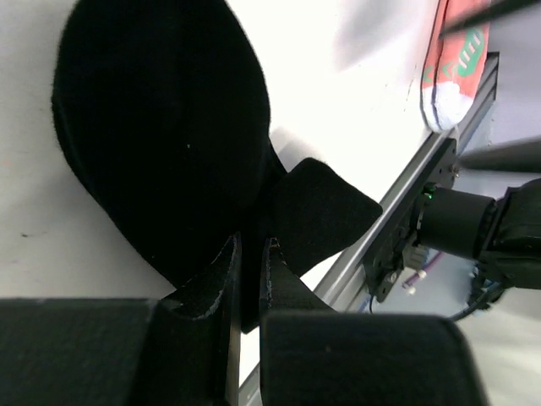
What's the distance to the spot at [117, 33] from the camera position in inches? 3.9 in
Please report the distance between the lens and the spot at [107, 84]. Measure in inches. 4.0 in
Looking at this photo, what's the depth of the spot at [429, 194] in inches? 12.7 in
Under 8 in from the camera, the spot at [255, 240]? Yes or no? Yes
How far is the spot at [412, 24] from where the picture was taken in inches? 10.1 in
